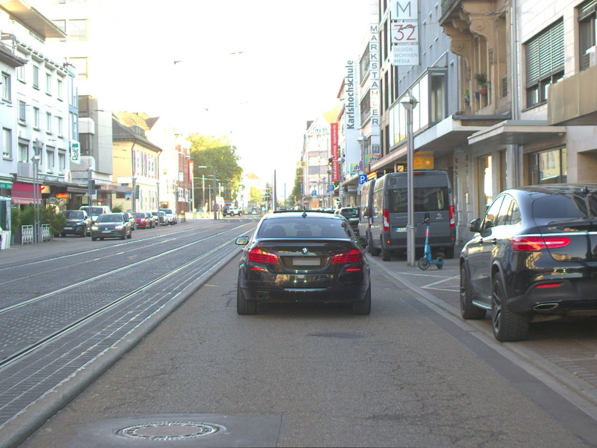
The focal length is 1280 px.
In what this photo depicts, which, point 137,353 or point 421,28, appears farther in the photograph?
point 421,28

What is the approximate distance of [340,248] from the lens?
1691 cm

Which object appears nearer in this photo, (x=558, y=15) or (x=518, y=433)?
(x=518, y=433)

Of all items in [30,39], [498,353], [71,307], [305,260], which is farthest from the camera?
[30,39]

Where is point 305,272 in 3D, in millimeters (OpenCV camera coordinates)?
(84, 635, 16735)

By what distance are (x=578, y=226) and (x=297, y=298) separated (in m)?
4.78

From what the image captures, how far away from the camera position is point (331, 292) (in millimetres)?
16807

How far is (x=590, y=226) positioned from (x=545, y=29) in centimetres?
2128

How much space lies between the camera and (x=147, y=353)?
45.5ft

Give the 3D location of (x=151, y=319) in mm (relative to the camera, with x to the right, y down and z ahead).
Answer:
(-1956, 1261, 17024)

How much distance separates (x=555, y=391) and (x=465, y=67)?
40425 mm

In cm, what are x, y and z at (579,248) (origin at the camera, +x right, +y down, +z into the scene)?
(289, 26, 1315)

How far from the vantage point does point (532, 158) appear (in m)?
35.7

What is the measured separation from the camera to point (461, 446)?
842 centimetres

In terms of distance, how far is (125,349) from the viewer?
1346cm

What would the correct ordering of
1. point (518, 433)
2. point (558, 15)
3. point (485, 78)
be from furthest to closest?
point (485, 78), point (558, 15), point (518, 433)

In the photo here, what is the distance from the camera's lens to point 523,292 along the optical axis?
13244mm

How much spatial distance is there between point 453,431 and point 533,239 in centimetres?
494

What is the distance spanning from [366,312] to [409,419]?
806cm

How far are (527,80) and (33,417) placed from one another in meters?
28.6

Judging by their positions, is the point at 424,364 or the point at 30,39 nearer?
the point at 424,364

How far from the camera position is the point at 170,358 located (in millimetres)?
13422

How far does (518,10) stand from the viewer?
122 ft
